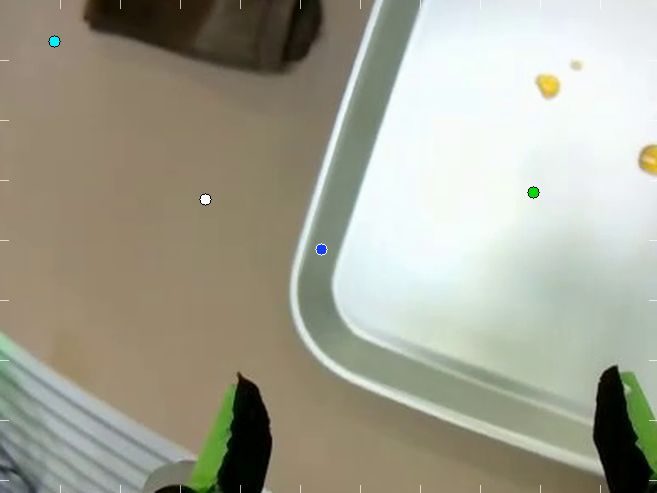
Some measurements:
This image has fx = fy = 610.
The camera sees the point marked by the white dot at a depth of thirty-six centimetres.
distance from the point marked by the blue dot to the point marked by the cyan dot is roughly twenty-five centimetres
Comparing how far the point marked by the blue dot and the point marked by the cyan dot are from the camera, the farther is the point marked by the cyan dot.
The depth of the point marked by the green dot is thirty centimetres.
